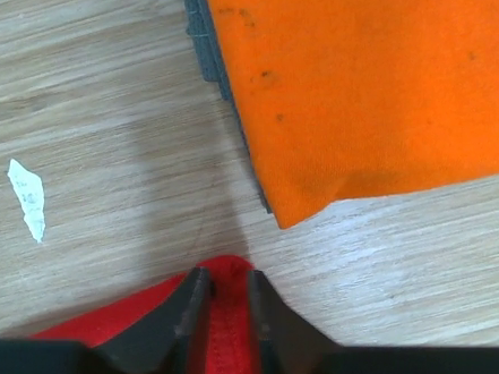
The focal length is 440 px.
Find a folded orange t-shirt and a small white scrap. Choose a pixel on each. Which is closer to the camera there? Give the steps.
Folded orange t-shirt: at (402, 67), depth ≈ 11.3 cm
Small white scrap: at (27, 197), depth ≈ 15.2 cm
Comparison: 11.3 < 15.2
Answer: folded orange t-shirt
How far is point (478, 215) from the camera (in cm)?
15.8
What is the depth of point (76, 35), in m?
0.138
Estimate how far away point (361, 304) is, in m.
0.167
